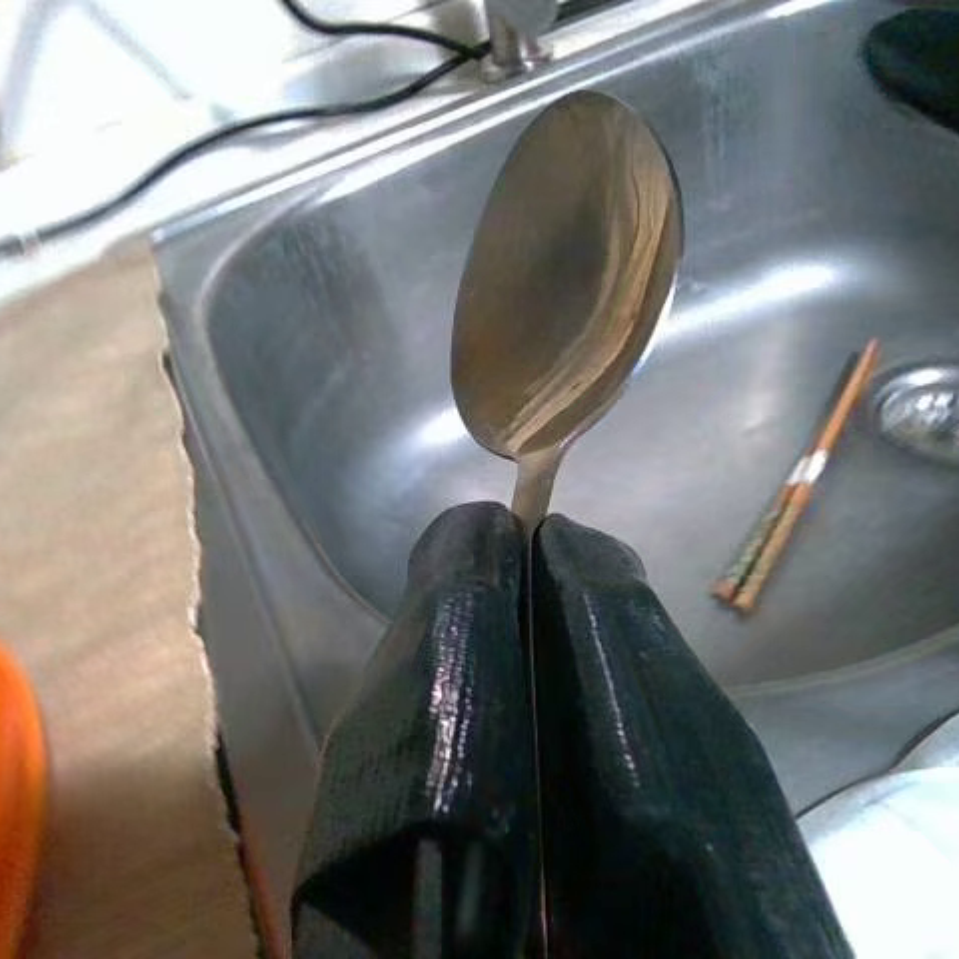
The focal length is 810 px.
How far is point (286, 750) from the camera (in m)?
0.162
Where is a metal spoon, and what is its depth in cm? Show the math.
Pixel: (572, 280)
Edge pixels: (488, 448), (638, 117)
Apparent size = sqrt((638 - 488)**2 + (448 - 117)**2) = 363 px
Real size ~ 5.5 cm
Distance from the camera = focal length * real size / apparent size = 810 * 5.5 / 363 = 12.3 cm
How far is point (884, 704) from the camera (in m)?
0.140
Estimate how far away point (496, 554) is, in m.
0.093
